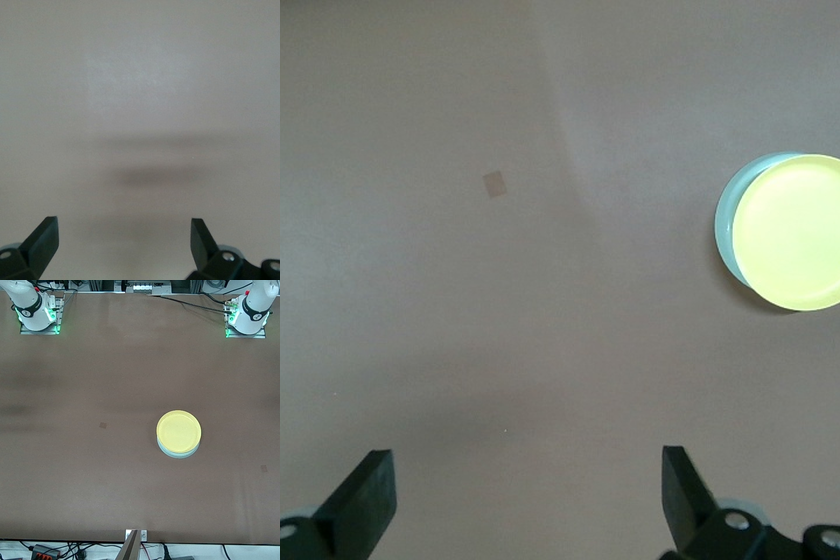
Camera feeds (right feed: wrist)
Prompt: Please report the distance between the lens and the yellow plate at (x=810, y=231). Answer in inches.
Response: 21.5 in.

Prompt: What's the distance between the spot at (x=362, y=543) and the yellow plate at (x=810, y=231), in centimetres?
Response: 57.0 cm.

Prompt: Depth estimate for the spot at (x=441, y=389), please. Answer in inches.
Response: 23.0 in.

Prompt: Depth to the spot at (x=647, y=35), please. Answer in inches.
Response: 21.7 in.

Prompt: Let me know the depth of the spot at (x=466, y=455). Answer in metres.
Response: 0.591 m.

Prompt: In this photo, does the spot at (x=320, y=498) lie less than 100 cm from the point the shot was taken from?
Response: Yes.

